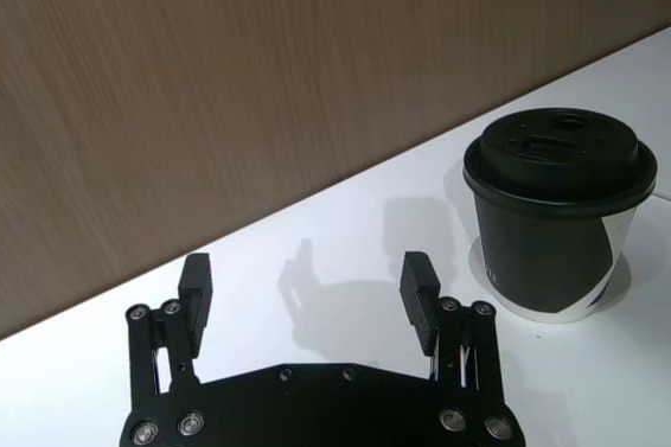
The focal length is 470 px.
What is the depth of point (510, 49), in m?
0.497
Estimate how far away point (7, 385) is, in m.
0.316
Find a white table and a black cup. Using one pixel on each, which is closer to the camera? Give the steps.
White table: pixel (43, 389), depth ~ 30.7 cm
Black cup: pixel (557, 212), depth ~ 21.6 cm
Comparison: 21.6 < 30.7
Answer: black cup
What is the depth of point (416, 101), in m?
0.465
